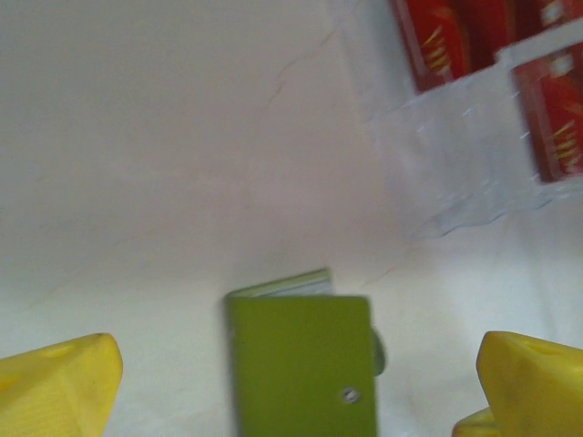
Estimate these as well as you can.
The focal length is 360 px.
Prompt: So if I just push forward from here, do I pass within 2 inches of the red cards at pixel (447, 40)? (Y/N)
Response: N

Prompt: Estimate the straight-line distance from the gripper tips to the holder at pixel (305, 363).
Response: 4.2 inches

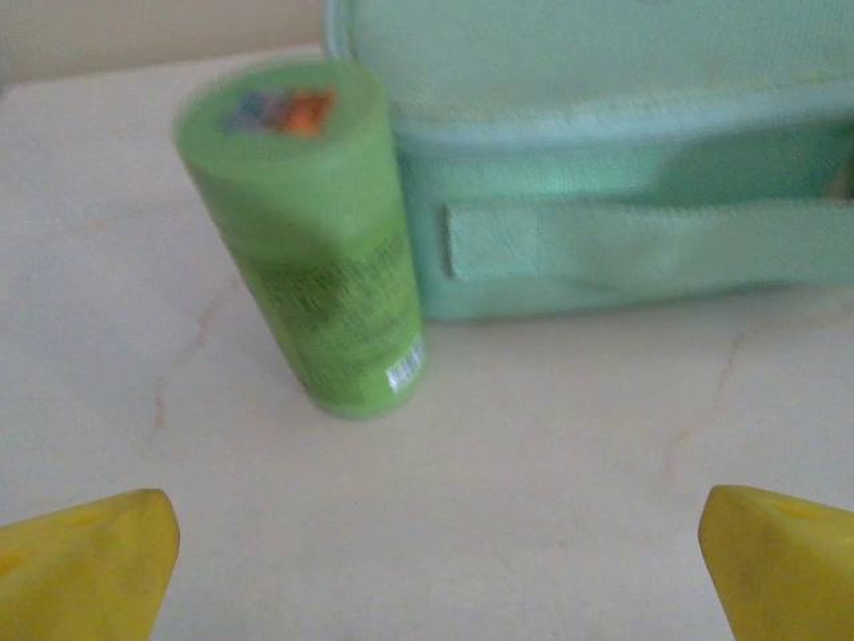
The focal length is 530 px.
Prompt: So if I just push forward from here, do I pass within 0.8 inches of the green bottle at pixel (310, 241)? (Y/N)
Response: N

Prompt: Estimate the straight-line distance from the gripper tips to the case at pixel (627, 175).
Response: 4.3 inches

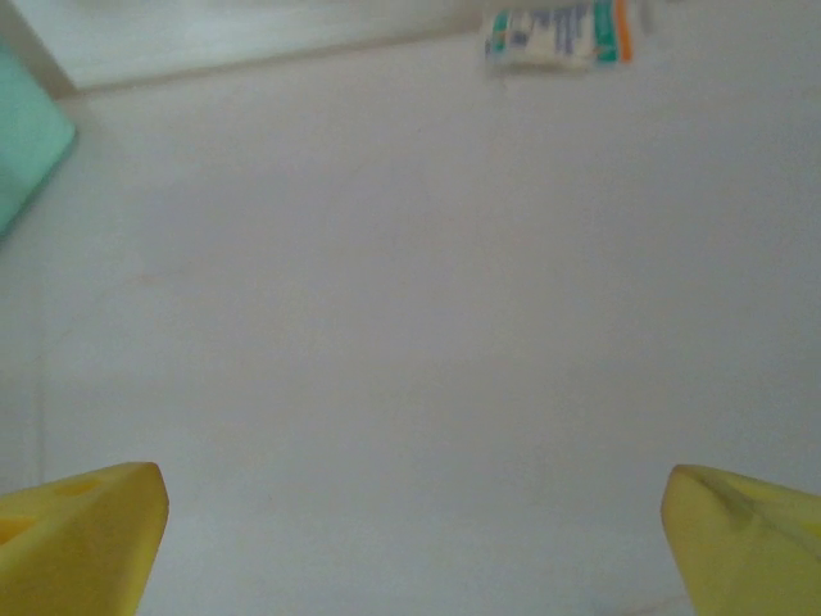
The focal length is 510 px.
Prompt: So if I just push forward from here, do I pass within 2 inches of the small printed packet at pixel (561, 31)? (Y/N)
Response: N

